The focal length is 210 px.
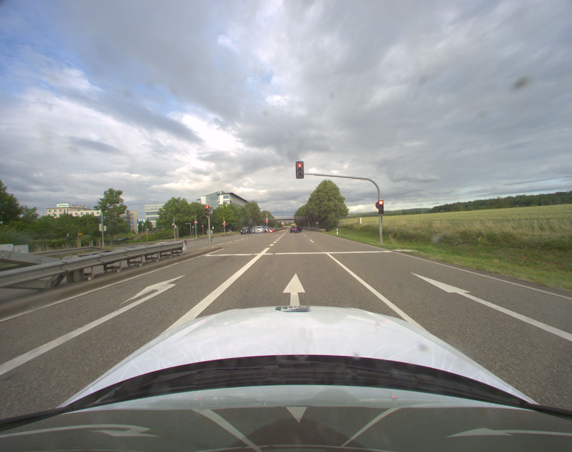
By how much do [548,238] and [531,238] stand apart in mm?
642

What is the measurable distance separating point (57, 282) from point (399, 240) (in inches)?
812

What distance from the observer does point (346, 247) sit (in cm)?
1444

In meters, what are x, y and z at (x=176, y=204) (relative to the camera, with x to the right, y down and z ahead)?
(-30.51, -5.49, 57.62)

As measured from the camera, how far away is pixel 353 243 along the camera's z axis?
57.8 ft

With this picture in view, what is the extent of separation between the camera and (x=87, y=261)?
5.88m

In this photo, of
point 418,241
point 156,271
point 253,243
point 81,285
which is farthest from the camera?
point 253,243

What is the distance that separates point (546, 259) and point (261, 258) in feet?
36.8

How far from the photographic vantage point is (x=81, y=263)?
18.9 ft

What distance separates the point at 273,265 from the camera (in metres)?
8.29

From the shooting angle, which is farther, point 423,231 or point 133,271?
point 423,231

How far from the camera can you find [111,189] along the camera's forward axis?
49.6m

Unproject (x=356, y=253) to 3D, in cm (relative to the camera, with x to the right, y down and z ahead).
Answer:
(356, 149, 1144)

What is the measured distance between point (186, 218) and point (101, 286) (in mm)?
53248

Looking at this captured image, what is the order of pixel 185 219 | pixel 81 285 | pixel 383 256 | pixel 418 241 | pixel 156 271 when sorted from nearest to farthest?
pixel 81 285, pixel 156 271, pixel 383 256, pixel 418 241, pixel 185 219

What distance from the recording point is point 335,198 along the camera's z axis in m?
58.1

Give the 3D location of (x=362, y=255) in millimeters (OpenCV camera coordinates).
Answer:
(3507, 1488, 10347)

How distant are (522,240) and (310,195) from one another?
53.6 metres

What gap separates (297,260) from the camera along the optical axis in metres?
9.30

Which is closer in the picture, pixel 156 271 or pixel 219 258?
pixel 156 271

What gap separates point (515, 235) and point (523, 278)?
640 centimetres

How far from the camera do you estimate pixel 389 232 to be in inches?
891

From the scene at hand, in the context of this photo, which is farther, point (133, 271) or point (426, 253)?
point (426, 253)
